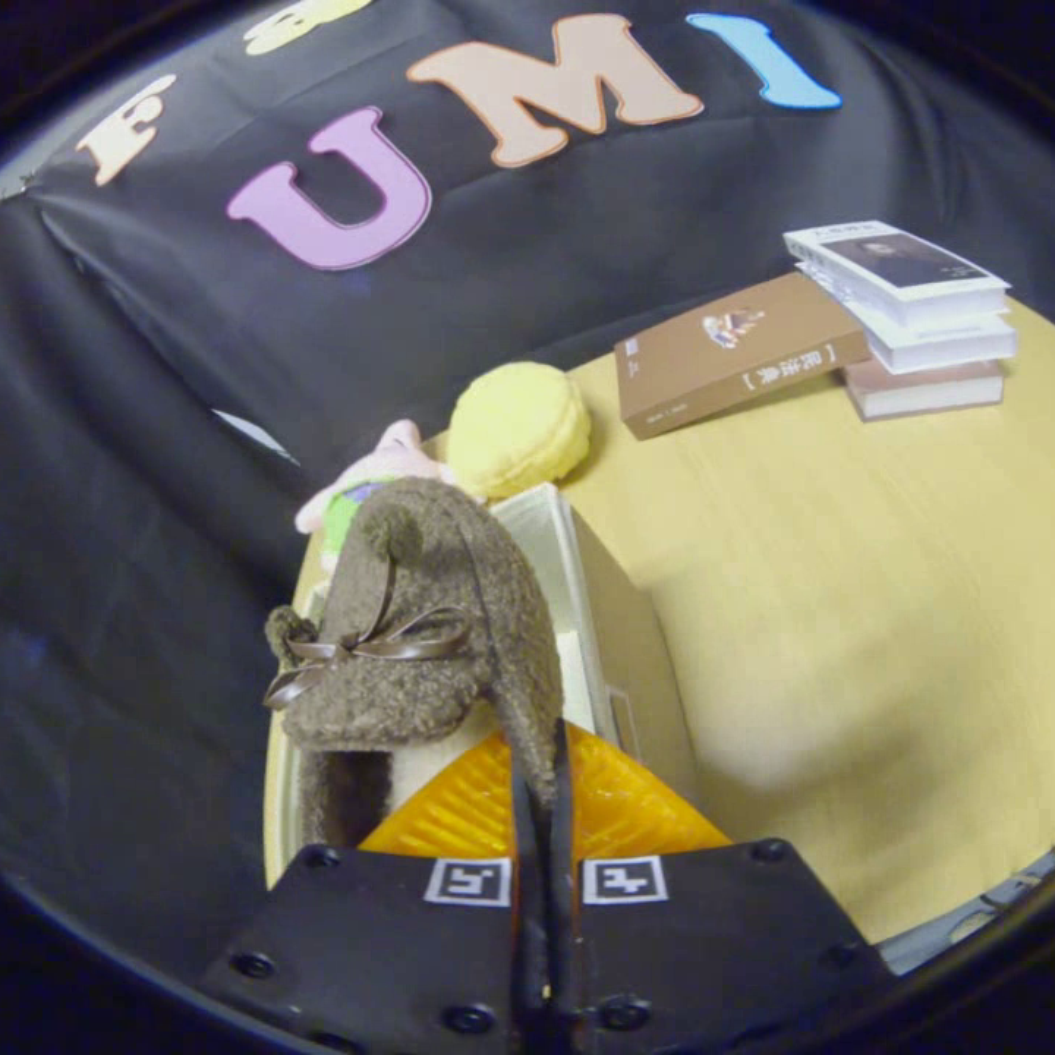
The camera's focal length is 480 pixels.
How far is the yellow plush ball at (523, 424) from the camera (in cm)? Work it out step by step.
True size ≈ 15.3 cm
Opposite edges: (446, 455), (583, 400)
Size in pixels = √((583 - 446)² + (455 - 400)²) = 148 px
Distance from the camera = focal length · true size / size in pixels = 480 · 15.3 / 148 = 49.6 cm
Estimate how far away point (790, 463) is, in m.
0.390
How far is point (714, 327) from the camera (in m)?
0.468
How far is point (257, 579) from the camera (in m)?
0.713
